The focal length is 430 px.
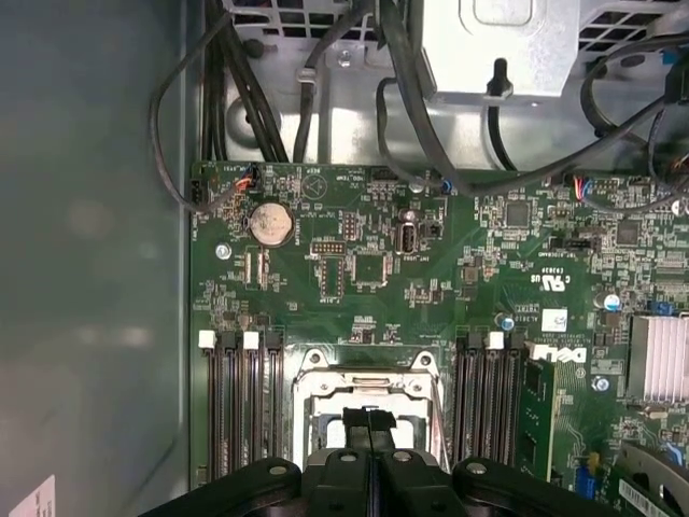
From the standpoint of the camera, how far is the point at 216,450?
0.216 m

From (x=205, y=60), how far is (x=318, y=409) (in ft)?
0.620

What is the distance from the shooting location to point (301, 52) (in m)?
0.222

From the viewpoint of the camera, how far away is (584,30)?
19.7 cm

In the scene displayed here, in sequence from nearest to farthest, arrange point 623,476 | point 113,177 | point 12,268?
point 12,268 < point 113,177 < point 623,476

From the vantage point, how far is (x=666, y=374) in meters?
0.212

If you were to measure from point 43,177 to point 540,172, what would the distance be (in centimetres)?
20.0

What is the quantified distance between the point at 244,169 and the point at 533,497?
163 mm

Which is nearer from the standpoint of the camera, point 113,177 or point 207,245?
point 113,177

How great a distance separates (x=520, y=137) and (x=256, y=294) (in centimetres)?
16.2

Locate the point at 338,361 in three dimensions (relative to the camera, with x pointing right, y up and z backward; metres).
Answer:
(-0.003, -0.050, -0.218)

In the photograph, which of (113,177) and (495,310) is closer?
(113,177)

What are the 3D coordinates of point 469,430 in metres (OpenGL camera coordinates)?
(0.065, -0.086, -0.220)

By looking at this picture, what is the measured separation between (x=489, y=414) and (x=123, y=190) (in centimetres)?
19.7

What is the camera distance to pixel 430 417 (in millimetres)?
217

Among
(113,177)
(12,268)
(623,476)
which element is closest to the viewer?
(12,268)

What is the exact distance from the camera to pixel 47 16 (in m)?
0.106

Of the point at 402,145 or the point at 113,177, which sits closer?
the point at 113,177

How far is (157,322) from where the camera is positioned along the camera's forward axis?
0.182 m

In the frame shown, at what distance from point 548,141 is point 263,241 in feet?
0.526

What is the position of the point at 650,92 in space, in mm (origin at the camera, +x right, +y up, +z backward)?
(167, 93, -229)

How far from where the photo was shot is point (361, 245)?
215 mm

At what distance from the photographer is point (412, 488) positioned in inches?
3.83
